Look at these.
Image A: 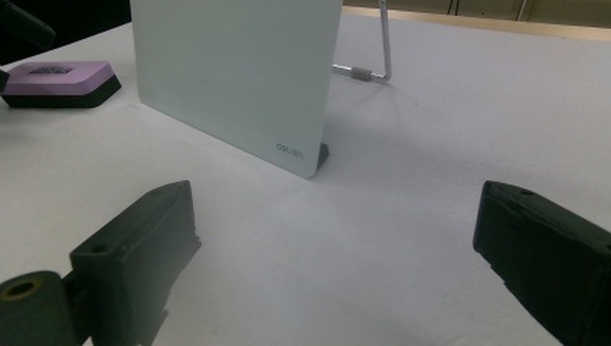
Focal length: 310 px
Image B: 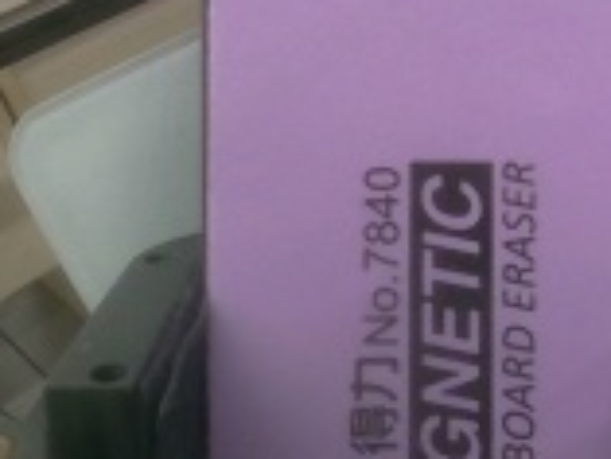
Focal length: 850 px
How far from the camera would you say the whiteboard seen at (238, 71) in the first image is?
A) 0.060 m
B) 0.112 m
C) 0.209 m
C
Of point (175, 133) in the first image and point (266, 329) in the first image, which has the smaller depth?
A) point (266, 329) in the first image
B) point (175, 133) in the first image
A
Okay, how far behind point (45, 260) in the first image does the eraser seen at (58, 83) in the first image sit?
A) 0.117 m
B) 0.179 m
A
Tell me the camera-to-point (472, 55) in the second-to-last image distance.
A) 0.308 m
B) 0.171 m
A
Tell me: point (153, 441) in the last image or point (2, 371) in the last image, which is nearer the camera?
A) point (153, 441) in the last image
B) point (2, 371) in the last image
A
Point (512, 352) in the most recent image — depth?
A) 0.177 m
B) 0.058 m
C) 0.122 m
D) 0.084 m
D
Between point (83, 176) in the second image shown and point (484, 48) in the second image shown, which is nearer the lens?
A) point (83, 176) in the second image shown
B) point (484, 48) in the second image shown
B
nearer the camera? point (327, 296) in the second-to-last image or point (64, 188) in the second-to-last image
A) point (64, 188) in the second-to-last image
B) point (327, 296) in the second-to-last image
B
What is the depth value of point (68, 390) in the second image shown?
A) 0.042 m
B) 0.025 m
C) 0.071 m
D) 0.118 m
C
